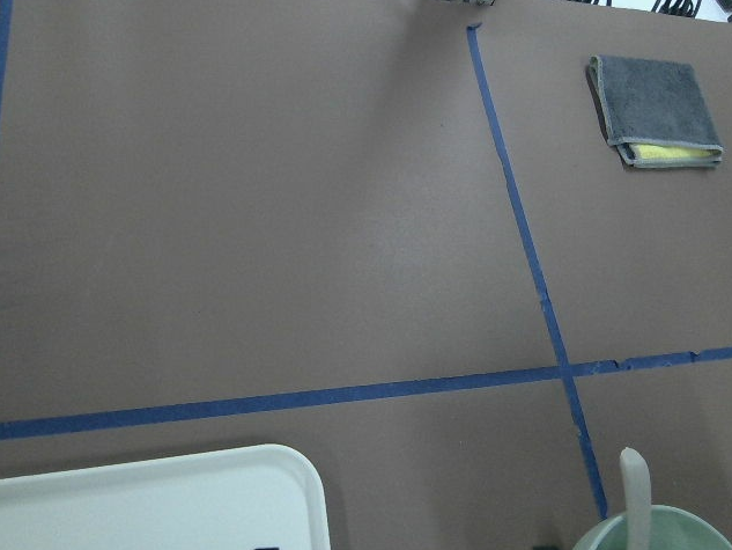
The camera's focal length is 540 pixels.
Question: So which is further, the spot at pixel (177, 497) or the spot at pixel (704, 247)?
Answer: spot at pixel (704, 247)

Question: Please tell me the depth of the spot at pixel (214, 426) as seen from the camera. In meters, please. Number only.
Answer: 0.332

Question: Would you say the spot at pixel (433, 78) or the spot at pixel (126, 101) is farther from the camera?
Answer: spot at pixel (433, 78)

